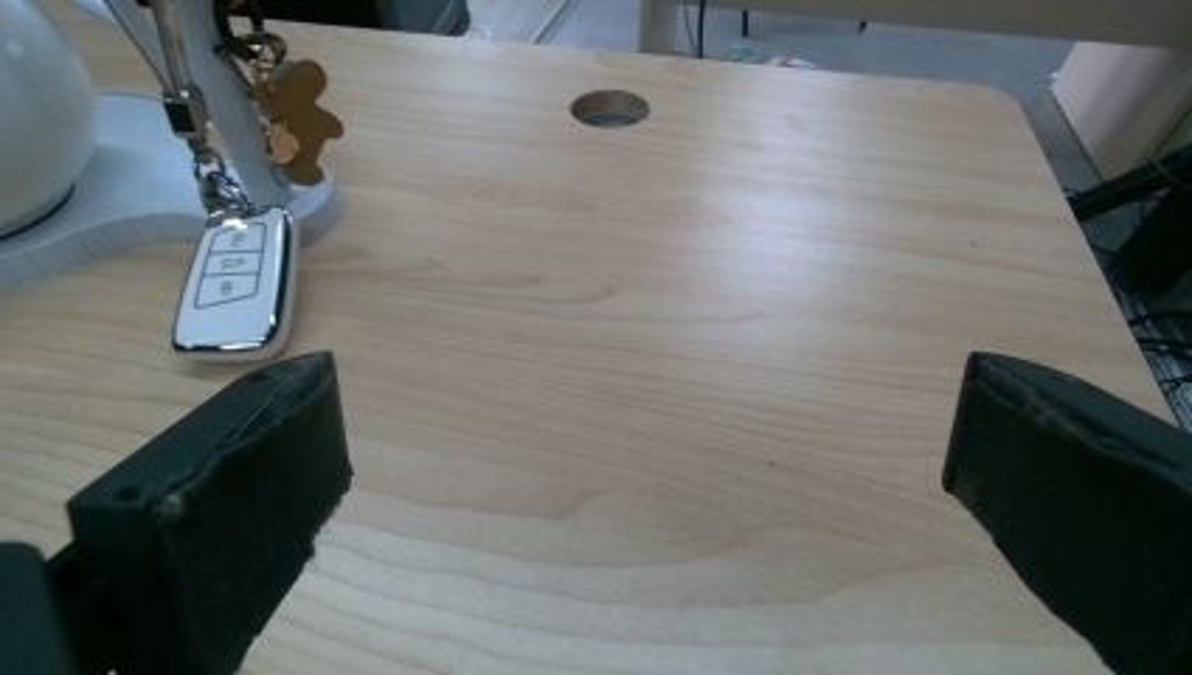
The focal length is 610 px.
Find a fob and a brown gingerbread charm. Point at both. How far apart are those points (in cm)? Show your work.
Fob: pixel (237, 291), depth ≈ 23.6 cm
Brown gingerbread charm: pixel (288, 91), depth ≈ 26.1 cm
Difference across the image ≈ 8.8 cm
Depth difference = 26.1 − 23.6 = 2.5 cm
Straight-line distance = √(difference across the image² + depth difference²) = √(8.8² + 2.5²) = 9.1 cm
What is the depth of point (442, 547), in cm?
19.0
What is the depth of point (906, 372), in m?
0.237
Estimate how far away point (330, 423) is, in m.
0.083
